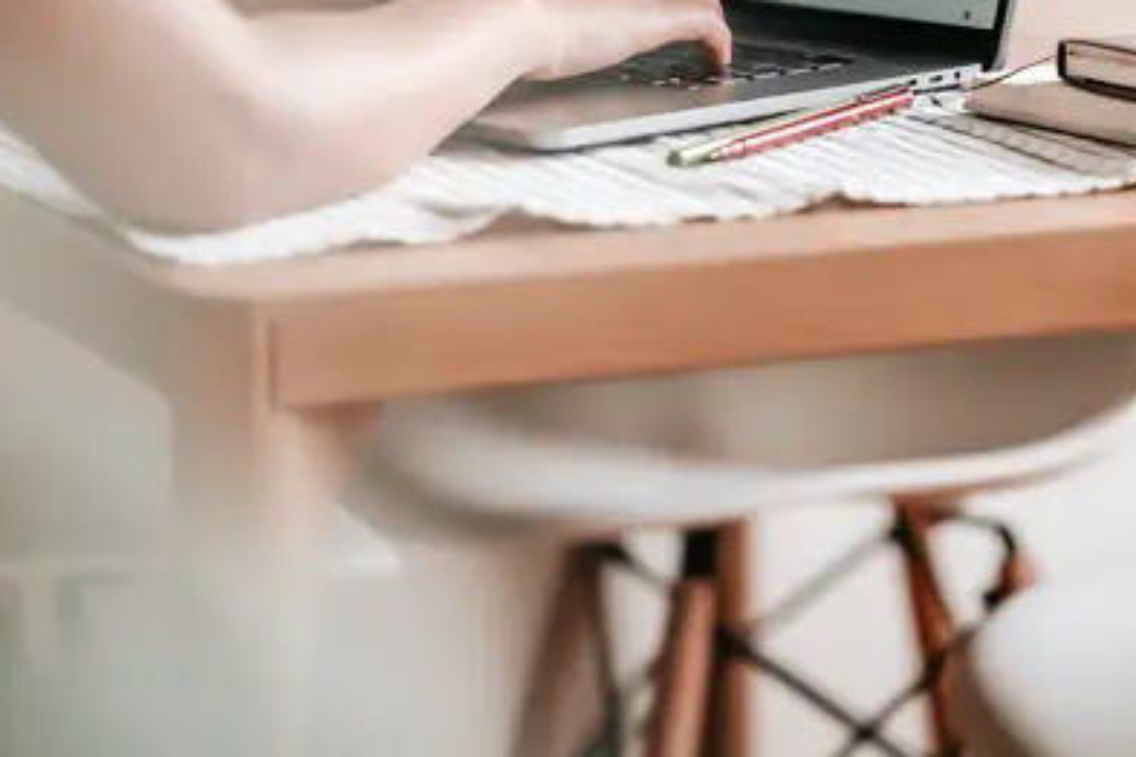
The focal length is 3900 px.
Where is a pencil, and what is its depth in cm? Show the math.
Location: (796, 128)
Endpoints: (666, 160), (914, 96)
Size in the image = sqrt((914 - 666)^2 + (160 - 96)^2) = 256 px
Physical size ≈ 10.1 cm
Distance = focal length * physical size / size in the image = 3900 * 10.1 / 256 = 153.9 cm
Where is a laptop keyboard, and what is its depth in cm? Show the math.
Location: (735, 73)
Endpoints: (599, 76), (851, 59)
Size in the image = sqrt((851 - 599)^2 + (76 - 59)^2) = 253 px
Physical size ≈ 10.5 cm
Distance = focal length * physical size / size in the image = 3900 * 10.5 / 253 = 161.9 cm
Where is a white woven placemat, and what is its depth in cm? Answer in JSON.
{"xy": [565, 183], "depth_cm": 144.0}
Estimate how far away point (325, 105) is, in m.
1.312
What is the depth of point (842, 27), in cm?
171.6
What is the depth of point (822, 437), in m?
2.042
